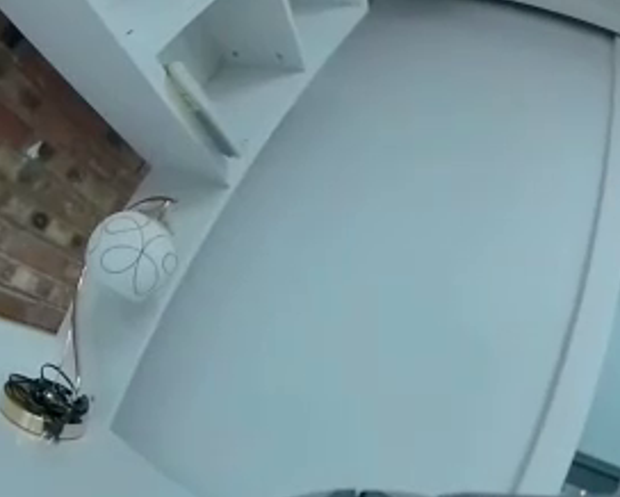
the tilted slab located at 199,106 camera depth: 0.530 m
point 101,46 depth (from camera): 0.425 m
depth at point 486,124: 0.998 m
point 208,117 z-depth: 0.548 m
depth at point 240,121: 0.740 m
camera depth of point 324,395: 0.749 m
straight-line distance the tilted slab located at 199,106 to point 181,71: 0.061 m
